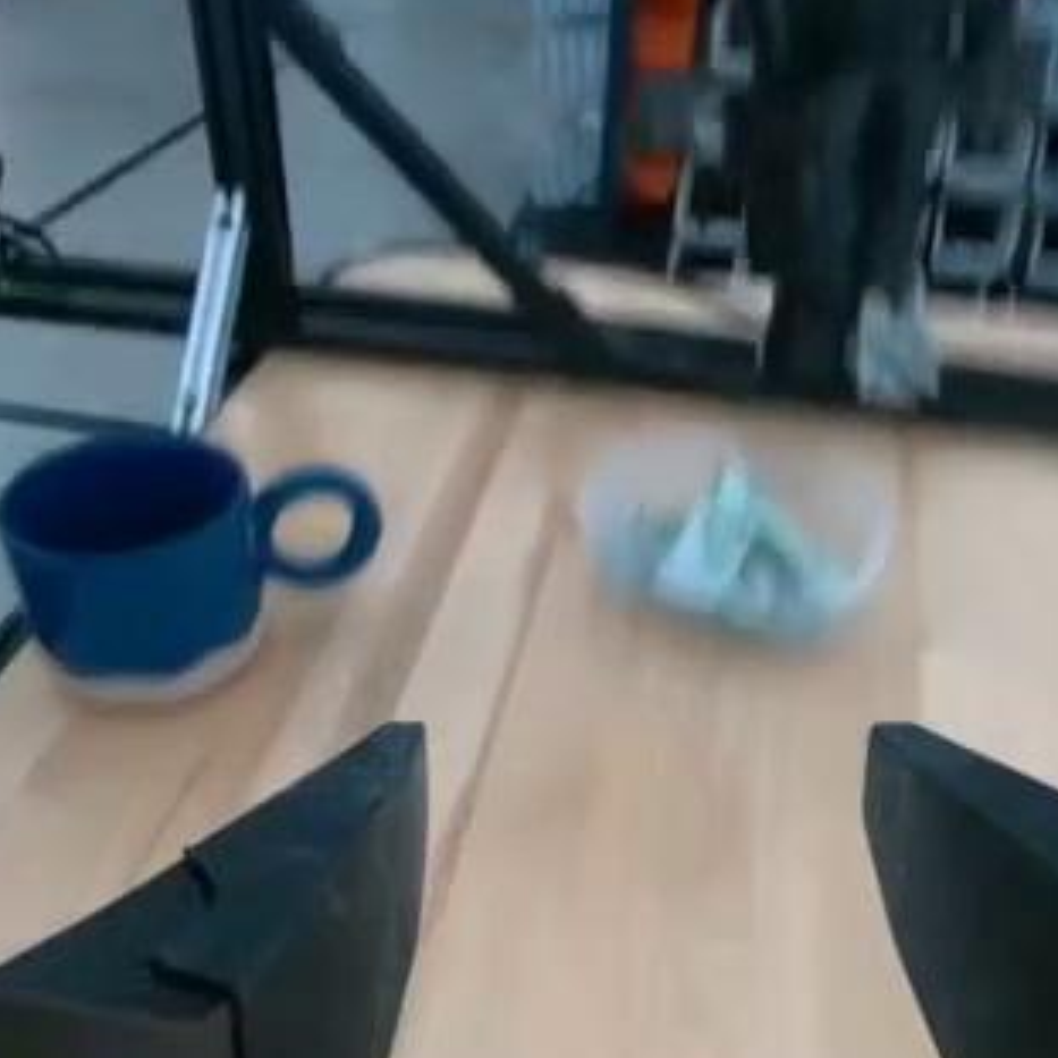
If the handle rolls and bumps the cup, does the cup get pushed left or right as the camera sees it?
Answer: Left
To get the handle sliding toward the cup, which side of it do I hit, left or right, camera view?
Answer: Right
